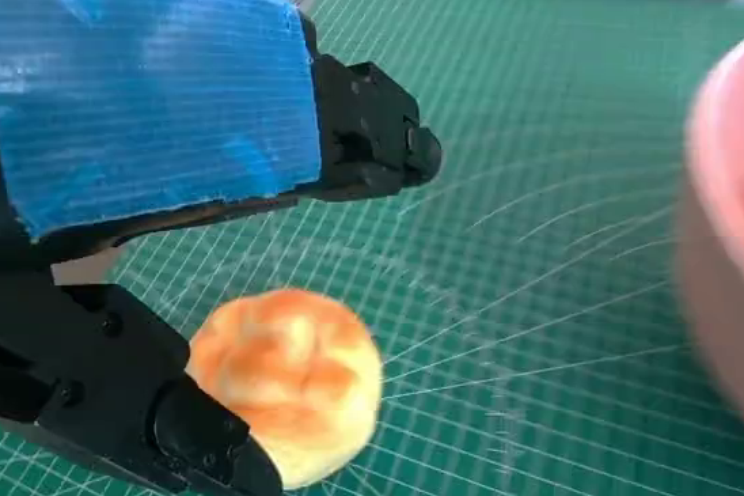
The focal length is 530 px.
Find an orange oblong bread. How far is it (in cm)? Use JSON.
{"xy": [287, 358], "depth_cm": 17.9}
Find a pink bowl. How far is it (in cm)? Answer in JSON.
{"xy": [718, 205], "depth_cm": 14.0}
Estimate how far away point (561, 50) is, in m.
0.330
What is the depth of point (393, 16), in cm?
37.9
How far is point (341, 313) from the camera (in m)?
0.195
